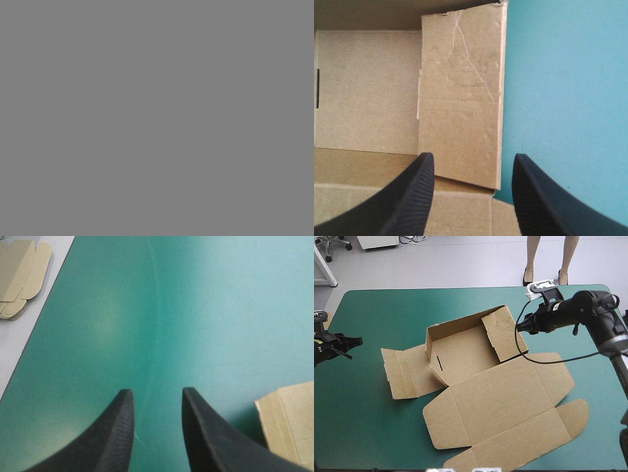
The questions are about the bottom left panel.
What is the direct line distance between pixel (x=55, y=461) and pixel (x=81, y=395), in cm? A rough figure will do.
Around 28 centimetres, point to point.

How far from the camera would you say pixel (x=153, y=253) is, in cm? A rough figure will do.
Maybe 44 centimetres.

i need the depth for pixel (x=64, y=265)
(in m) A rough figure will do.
0.44 metres, roughly.

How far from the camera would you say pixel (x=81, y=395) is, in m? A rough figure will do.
Around 0.33 metres.

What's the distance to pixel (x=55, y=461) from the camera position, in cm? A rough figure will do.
6 centimetres or so.

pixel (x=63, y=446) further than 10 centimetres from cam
Yes.

